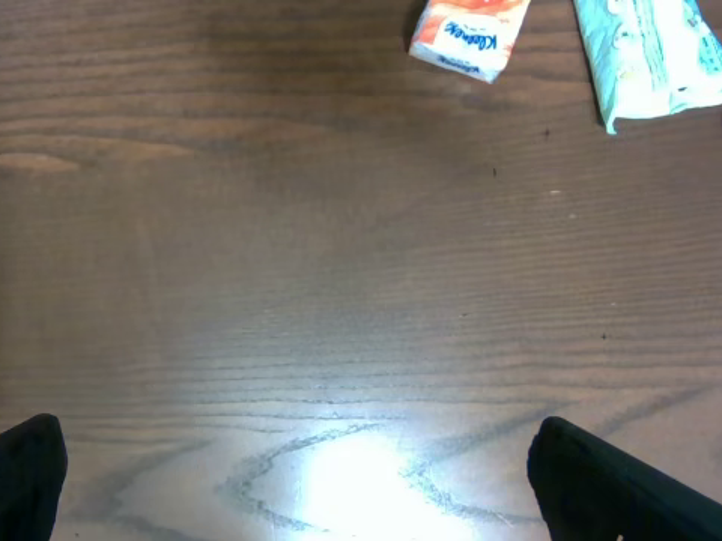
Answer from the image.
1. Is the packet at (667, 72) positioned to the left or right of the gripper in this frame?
right
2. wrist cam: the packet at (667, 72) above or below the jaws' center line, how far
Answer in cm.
5.4 up
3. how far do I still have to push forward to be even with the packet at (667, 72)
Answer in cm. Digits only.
22.0
